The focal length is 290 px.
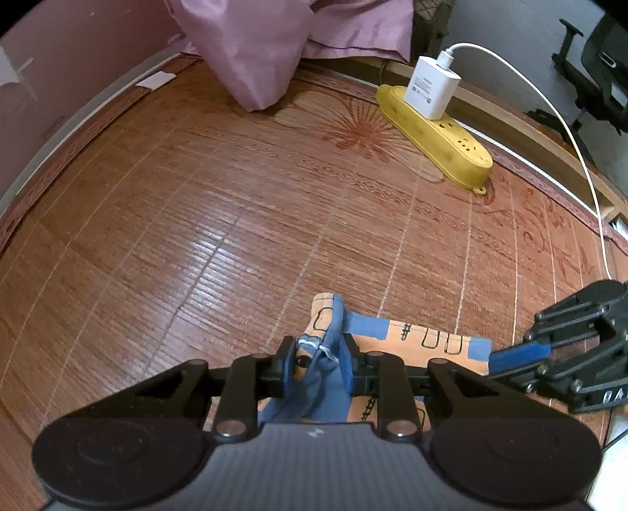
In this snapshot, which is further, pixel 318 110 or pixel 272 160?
pixel 318 110

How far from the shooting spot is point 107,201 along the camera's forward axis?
8.56 inches

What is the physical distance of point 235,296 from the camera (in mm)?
192

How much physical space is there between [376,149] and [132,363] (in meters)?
0.289

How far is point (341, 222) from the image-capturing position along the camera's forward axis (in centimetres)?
23.1

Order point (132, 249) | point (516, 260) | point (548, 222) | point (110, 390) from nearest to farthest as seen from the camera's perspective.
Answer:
point (110, 390) < point (132, 249) < point (516, 260) < point (548, 222)

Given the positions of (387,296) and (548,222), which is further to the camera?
(548,222)

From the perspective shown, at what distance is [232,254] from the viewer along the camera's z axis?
0.206 m

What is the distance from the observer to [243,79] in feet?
0.858

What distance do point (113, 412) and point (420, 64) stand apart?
0.351 metres

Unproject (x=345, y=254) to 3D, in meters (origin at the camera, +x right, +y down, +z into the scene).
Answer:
(0.021, -0.011, 0.217)

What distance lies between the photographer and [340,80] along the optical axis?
351 mm

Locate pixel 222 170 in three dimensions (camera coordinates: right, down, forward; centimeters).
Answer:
(-8.6, -8.9, 24.5)

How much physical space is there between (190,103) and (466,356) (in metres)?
0.384

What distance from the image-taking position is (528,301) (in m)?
0.216

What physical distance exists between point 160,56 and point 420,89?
40.6cm

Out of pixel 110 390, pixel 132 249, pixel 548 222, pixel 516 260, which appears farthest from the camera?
pixel 548 222

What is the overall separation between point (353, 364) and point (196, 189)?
20.4cm

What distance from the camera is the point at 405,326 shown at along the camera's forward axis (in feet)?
0.594

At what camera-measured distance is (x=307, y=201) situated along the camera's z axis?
237mm

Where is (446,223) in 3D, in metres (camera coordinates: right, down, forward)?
(0.115, -0.041, 0.245)

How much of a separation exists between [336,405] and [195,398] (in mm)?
98
